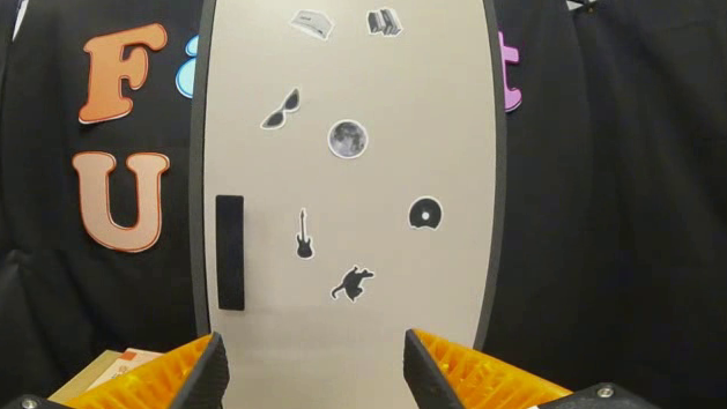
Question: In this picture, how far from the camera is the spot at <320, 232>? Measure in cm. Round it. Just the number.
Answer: 41

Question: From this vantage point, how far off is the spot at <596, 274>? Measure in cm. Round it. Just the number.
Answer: 95

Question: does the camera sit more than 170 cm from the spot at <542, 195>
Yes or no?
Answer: no

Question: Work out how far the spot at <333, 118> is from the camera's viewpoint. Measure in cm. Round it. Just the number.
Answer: 40

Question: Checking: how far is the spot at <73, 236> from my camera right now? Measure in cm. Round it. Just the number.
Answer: 82

